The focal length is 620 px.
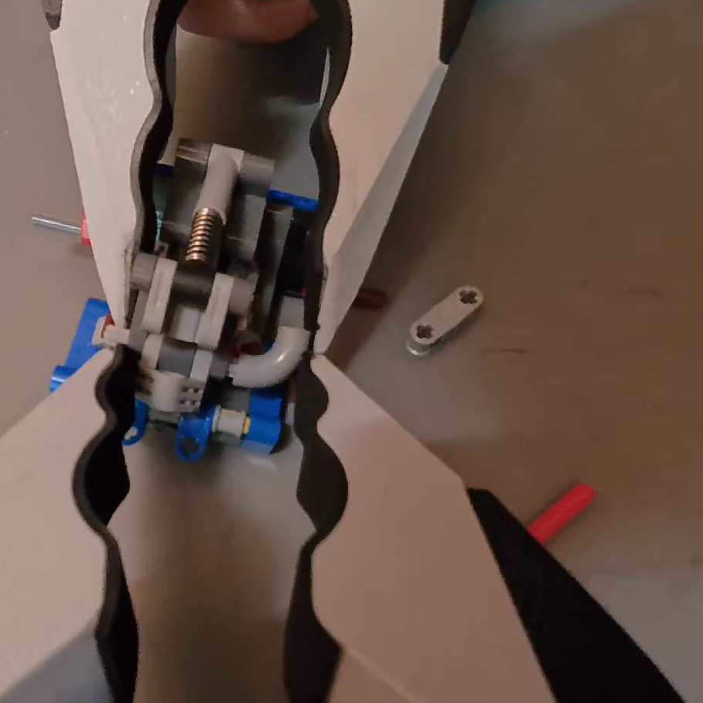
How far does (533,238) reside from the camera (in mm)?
203

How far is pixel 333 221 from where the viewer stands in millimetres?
137

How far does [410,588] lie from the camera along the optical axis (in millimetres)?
78

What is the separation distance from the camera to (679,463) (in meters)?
0.173

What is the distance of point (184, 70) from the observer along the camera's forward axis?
8.97 inches
